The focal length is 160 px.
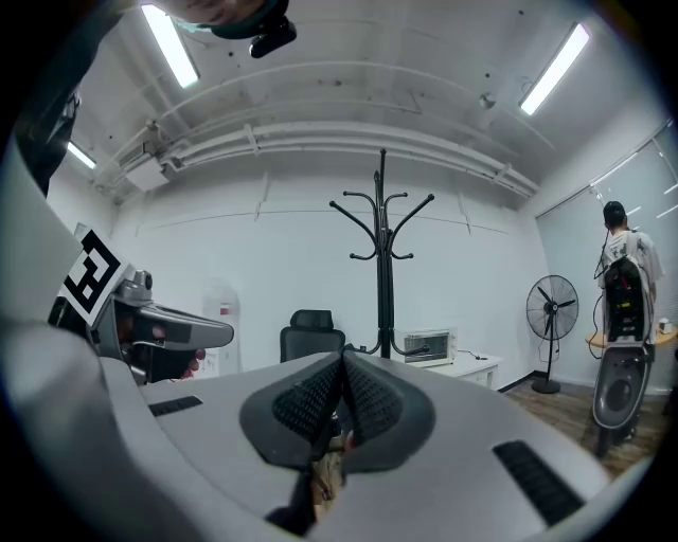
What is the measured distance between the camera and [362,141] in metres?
1.40

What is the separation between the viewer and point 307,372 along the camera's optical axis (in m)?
0.08

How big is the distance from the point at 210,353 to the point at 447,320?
2250 millimetres

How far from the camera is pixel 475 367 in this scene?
0.78m

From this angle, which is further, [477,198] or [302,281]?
[477,198]

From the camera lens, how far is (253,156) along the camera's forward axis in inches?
74.37

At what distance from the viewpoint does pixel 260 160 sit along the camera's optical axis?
1.87 metres

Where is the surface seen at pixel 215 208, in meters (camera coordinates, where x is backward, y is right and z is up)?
(-1.681, -1.616, 0.824)

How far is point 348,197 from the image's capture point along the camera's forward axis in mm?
1740

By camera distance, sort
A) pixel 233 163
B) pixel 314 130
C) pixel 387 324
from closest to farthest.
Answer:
pixel 387 324 → pixel 314 130 → pixel 233 163

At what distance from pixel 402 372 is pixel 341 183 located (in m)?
2.04

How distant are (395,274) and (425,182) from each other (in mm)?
1398

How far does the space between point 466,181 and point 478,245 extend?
43.78 inches

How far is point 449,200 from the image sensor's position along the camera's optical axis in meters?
1.79

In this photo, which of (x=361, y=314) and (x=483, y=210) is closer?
(x=361, y=314)

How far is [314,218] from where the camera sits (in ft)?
5.43

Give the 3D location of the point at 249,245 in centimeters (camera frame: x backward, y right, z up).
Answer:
(-156.8, -97.7, 28.6)
